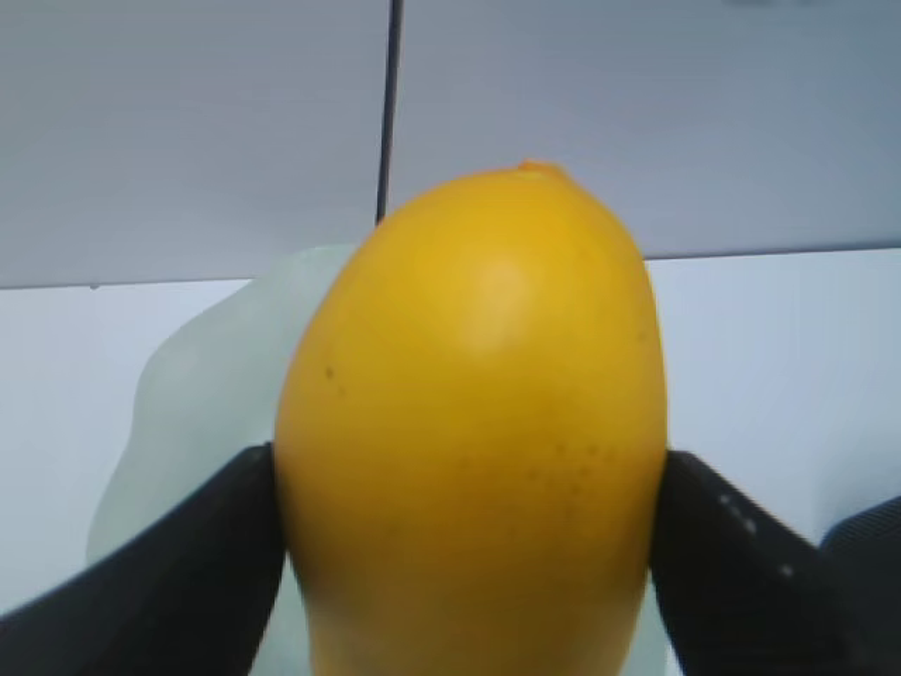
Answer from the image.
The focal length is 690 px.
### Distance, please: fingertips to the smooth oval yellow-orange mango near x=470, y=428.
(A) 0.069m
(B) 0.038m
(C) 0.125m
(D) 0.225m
(B)

